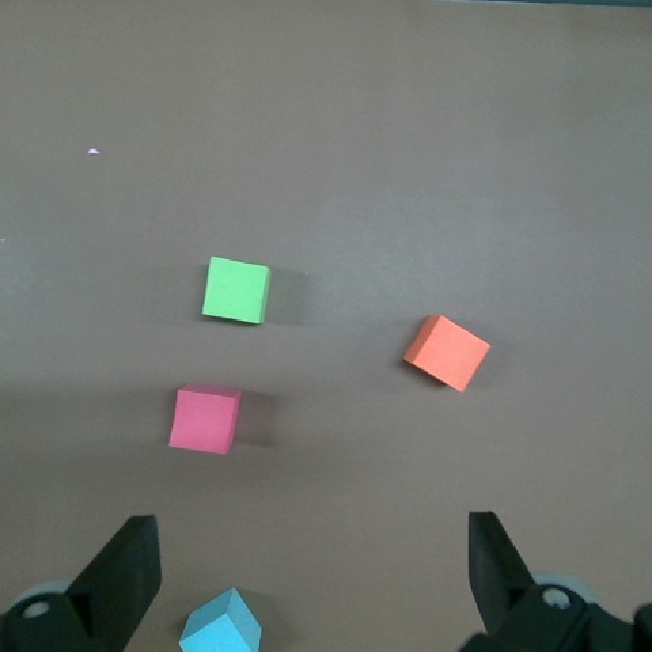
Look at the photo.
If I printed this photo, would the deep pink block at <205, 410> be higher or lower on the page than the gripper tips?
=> The deep pink block at <205, 410> is higher in the photo.
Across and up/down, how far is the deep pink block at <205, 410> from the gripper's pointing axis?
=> It's 13.3 centimeters to the left and 6.8 centimeters down.
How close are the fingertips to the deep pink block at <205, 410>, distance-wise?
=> Something like 39.9 centimeters.
